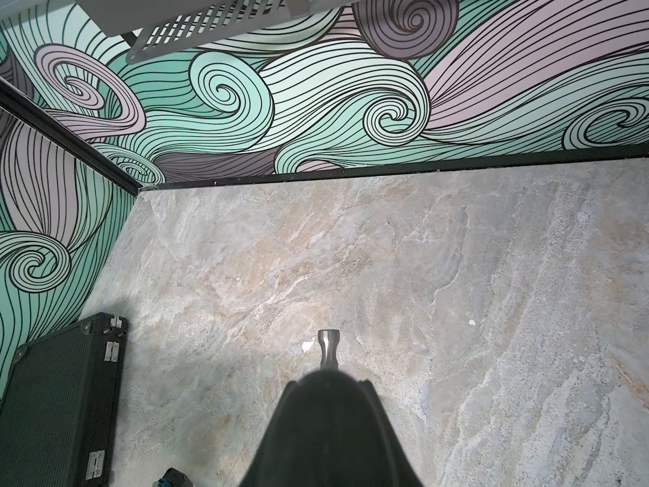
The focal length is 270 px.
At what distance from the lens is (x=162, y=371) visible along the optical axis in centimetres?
49.6

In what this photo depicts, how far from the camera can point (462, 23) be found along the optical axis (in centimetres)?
34.4

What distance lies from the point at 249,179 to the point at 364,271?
1.182 ft

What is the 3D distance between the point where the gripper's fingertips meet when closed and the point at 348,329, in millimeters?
347

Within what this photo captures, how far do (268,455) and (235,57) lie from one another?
497mm

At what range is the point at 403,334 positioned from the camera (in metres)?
0.406

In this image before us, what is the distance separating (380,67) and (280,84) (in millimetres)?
164

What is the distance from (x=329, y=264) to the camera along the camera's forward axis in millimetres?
490

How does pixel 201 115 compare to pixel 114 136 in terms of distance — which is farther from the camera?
pixel 114 136

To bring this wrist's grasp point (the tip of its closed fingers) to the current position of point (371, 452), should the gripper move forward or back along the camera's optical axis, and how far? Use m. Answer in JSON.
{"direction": "back", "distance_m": 0.020}

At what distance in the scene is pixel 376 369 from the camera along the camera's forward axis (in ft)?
1.302

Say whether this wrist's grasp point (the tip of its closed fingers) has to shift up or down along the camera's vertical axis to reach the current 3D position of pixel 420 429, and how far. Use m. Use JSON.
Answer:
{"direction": "down", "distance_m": 0.173}

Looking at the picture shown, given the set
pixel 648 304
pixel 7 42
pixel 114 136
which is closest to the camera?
pixel 648 304

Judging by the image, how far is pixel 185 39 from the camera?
0.843 feet

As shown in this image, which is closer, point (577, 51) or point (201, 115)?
point (577, 51)

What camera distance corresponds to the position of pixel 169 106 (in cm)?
53.2

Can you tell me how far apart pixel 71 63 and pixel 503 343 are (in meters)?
0.815

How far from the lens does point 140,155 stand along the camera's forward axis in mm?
671

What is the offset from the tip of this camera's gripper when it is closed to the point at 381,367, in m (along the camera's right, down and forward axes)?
(0.082, 0.117, 0.300)

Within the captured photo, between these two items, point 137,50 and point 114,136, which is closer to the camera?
point 137,50

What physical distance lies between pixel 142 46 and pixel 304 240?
1.123 feet

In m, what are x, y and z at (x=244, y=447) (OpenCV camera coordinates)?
(-0.117, 0.277, 0.402)

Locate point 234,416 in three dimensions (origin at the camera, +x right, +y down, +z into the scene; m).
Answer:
(-0.139, 0.250, 0.425)

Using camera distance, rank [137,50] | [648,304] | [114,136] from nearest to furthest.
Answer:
[137,50] < [648,304] < [114,136]

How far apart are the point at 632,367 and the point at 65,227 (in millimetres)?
1042

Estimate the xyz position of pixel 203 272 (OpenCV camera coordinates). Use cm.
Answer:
(-25.0, 5.6, 56.5)

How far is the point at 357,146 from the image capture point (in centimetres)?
54.2
